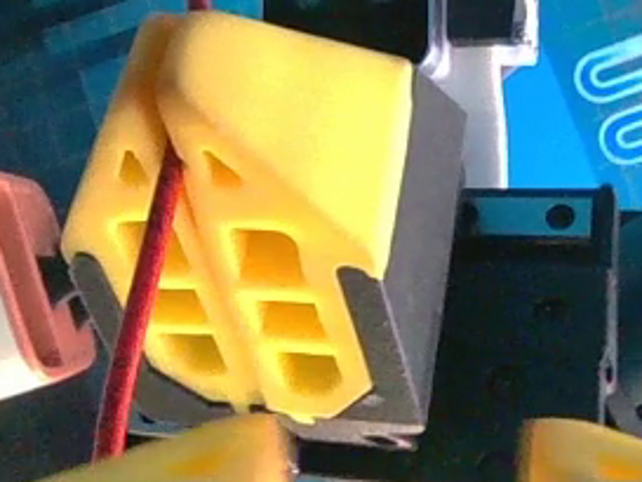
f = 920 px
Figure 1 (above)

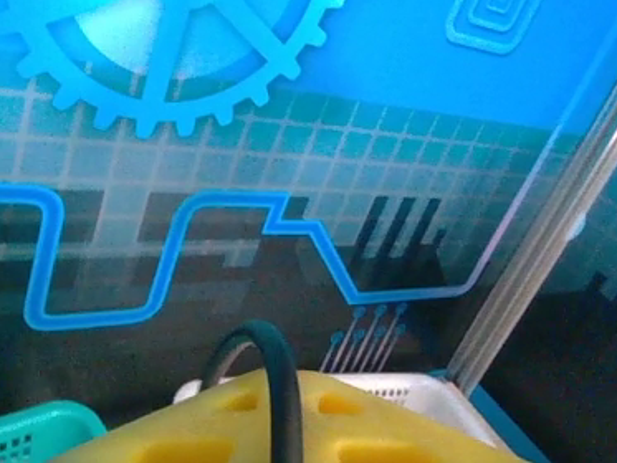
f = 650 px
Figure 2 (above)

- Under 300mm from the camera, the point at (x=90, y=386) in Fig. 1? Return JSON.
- {"answer": false}
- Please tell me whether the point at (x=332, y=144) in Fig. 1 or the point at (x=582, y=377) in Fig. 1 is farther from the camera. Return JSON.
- {"answer": "point at (x=582, y=377) in Fig. 1"}
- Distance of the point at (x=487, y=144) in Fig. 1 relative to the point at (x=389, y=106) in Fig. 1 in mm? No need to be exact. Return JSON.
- {"answer_mm": 90}
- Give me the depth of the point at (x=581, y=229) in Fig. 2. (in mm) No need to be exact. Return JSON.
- {"answer_mm": 884}
